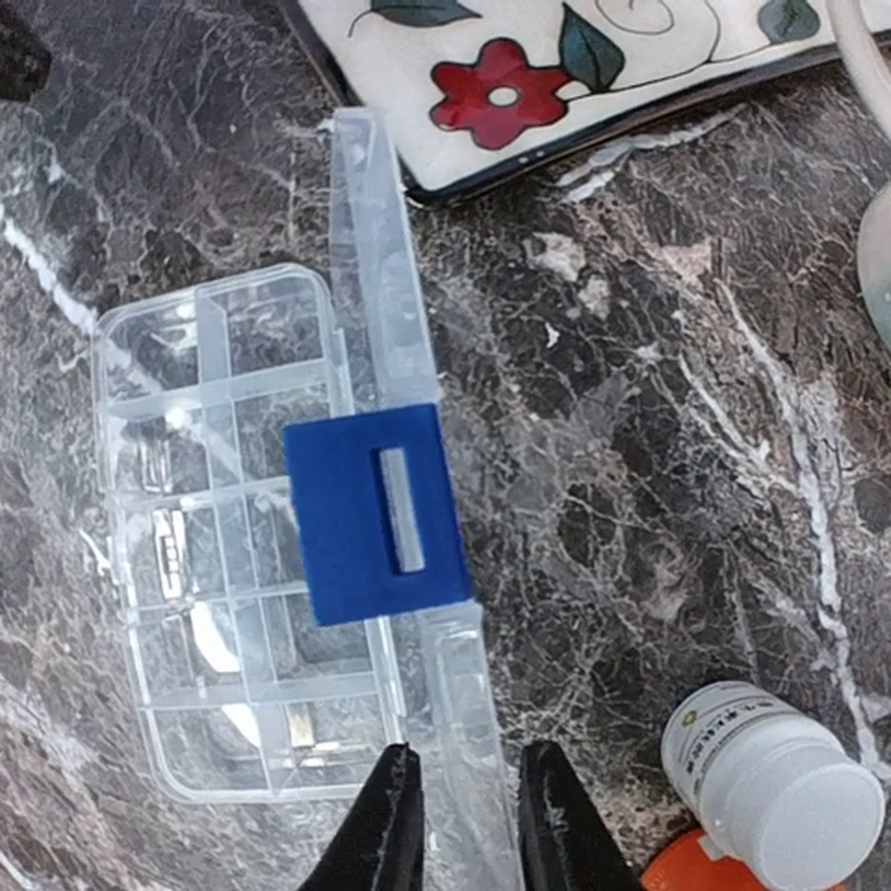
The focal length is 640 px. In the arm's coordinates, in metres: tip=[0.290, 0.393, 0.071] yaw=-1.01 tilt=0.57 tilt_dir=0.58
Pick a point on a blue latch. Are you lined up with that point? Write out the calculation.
Blue latch: pixel (372, 490)
Spot straight below the gripper: (475, 685)
Error right in the image ≈ -0.011 m
Error up in the image ≈ 0.044 m
Image right, in the arm's axes = (cos(yaw), sin(yaw)) = (cos(-1.01), sin(-1.01)) = (0.532, -0.847)
Image up, in the arm's axes = (-sin(yaw), cos(yaw)) = (0.847, 0.532)
Move = error right * image right + error up * image up = -0.011 * (0.532, -0.847) + 0.044 * (0.847, 0.532) = (0.031, 0.033) m
Target = tip + move = (0.290, 0.393) + (0.031, 0.033) = (0.321, 0.426) m
Distance to move = sqrt(0.031^2 + 0.033^2) = 0.045 m
Lined up (within 0.02 m)? 0.045 >= 0.02, so no
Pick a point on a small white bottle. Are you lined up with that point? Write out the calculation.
Small white bottle: pixel (776, 793)
Spot straight below the gripper: (475, 685)
Error right in the image ≈ 0.053 m
Error up in the image ≈ -0.010 m
Image right, in the arm's axes = (cos(yaw), sin(yaw)) = (cos(-1.01), sin(-1.01)) = (0.532, -0.847)
Image up, in the arm's axes = (-sin(yaw), cos(yaw)) = (0.847, 0.532)
Move = error right * image right + error up * image up = 0.053 * (0.532, -0.847) + (-0.010) * (0.847, 0.532) = (0.020, -0.050) m
Target = tip + move = (0.290, 0.393) + (0.020, -0.050) = (0.310, 0.343) m
Distance to move = sqrt(0.020^2 + (-0.050)^2) = 0.054 m
Lined up (within 0.02 m)? 0.054 >= 0.02, so no
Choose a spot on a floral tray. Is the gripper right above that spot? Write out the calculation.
Floral tray: pixel (489, 88)
Spot straight below the gripper: (475, 685)
Error right in the image ≈ 0.006 m
Error up in the image ≈ 0.156 m
Image right, in the arm's axes = (cos(yaw), sin(yaw)) = (cos(-1.01), sin(-1.01)) = (0.532, -0.847)
Image up, in the arm's axes = (-sin(yaw), cos(yaw)) = (0.847, 0.532)
Move = error right * image right + error up * image up = 0.006 * (0.532, -0.847) + 0.156 * (0.847, 0.532) = (0.135, 0.078) m
Target = tip + move = (0.290, 0.393) + (0.135, 0.078) = (0.425, 0.471) m
Distance to move = sqrt(0.135^2 + 0.078^2) = 0.156 m
Lined up (within 0.02 m)? 0.156 >= 0.02, so no
